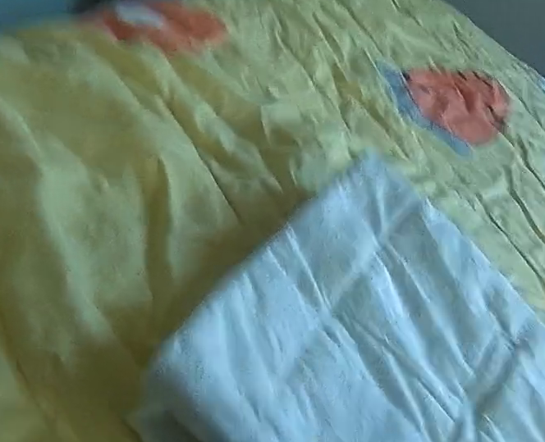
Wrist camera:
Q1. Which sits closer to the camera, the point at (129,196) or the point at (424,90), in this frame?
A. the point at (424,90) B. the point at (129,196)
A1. B.

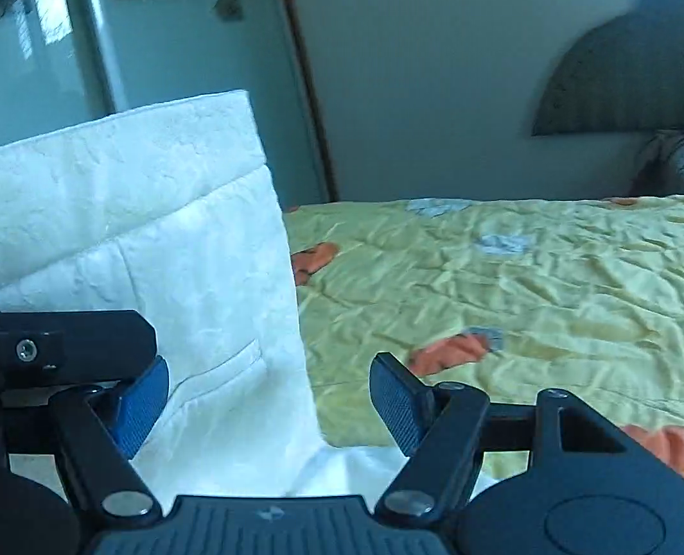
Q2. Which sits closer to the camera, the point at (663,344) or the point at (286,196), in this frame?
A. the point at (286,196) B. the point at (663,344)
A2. B.

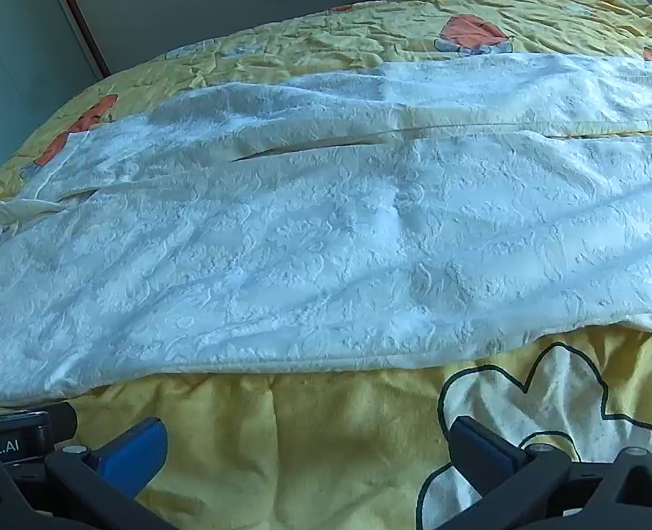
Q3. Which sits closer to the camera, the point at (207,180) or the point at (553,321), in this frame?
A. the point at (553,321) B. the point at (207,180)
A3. A.

